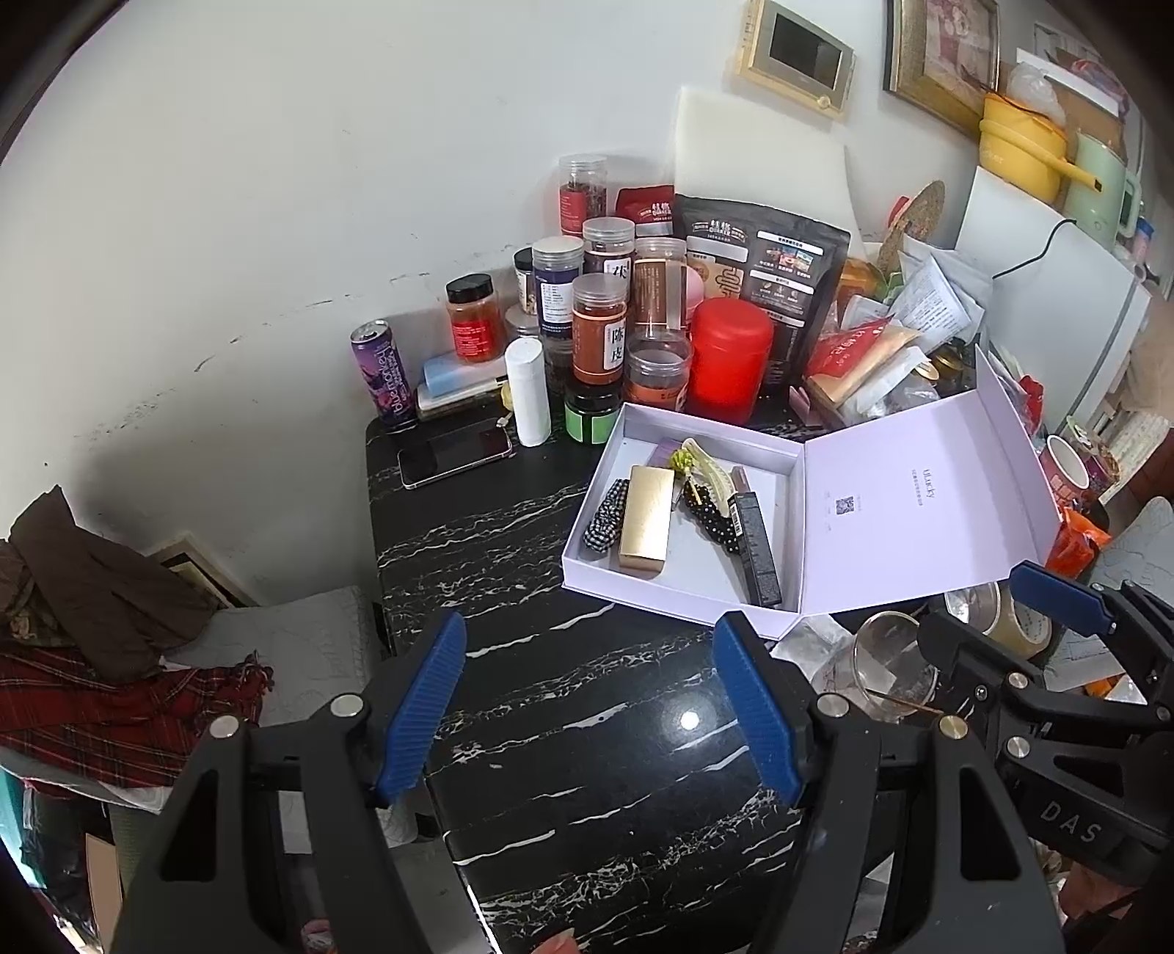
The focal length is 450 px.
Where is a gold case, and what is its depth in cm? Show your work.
Pixel: (648, 519)
Endpoints: (623, 516), (669, 523)
Size in the image = √((669 - 623)² + (523 - 516)²) = 47 px
Actual size ≈ 4.5 cm
Depth = focal length · actual size / size in the image = 450 · 4.5 / 47 = 43.1 cm
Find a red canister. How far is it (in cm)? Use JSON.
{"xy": [730, 360], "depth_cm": 48.7}
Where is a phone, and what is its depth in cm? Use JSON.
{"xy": [455, 453], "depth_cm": 54.7}
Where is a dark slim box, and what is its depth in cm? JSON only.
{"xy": [758, 547], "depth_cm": 41.5}
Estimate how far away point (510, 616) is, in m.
0.42
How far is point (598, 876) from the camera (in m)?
0.27
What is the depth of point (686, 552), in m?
0.46
